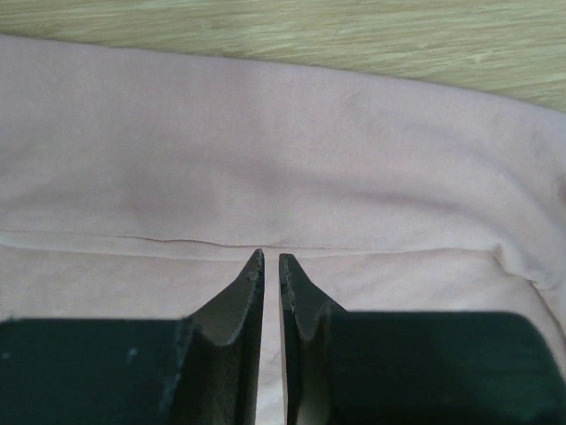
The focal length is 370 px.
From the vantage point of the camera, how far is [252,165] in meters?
0.22

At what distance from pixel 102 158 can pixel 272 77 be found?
0.11 metres

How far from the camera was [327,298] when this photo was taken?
0.09 meters

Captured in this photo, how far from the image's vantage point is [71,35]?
0.619 ft

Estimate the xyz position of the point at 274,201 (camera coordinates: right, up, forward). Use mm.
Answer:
(-5, 7, 224)

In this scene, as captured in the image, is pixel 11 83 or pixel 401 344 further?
pixel 11 83

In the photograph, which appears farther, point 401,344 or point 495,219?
point 495,219

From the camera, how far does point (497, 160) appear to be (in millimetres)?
243

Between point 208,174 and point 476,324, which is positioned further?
point 208,174

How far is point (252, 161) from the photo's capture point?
21.7 cm

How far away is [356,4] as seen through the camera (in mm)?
210

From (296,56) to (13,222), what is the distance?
185mm

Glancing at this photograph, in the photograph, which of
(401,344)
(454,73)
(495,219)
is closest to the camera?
(401,344)

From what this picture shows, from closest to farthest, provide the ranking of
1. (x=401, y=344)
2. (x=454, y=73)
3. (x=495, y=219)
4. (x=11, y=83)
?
(x=401, y=344)
(x=11, y=83)
(x=454, y=73)
(x=495, y=219)

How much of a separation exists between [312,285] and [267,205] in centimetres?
12.2

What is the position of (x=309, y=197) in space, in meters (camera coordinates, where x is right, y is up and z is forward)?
(0.016, 0.009, 0.227)

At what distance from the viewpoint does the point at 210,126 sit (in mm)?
209

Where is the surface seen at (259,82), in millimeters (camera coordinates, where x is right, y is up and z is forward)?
(-13, 75, 209)

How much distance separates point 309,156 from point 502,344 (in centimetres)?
19.5

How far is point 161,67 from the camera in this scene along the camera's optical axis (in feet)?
0.65

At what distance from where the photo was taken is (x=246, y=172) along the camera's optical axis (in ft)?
0.71

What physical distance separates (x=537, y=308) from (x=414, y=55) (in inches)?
8.32

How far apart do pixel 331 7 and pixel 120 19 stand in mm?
116
